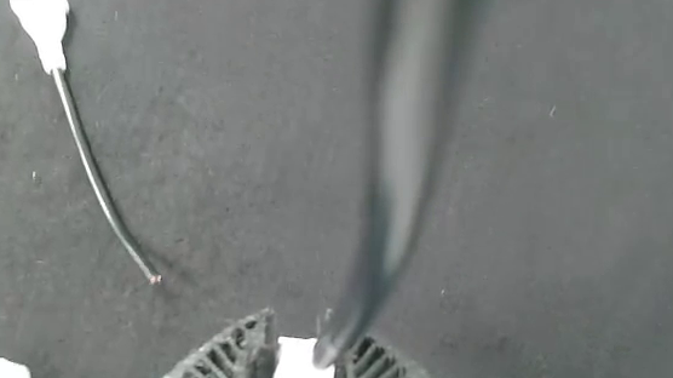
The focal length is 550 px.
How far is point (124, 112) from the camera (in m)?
0.255
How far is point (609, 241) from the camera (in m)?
0.239
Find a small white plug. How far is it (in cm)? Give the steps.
Pixel: (40, 7)
Endpoints: (25, 29), (68, 5)
Apparent size = √((68 − 25)² + (29 − 5)²) = 49 px
Real size ≈ 2.4 cm
Depth = focal length × real size / apparent size = 550 × 2.4 / 49 = 26.9 cm
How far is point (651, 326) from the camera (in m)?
0.229
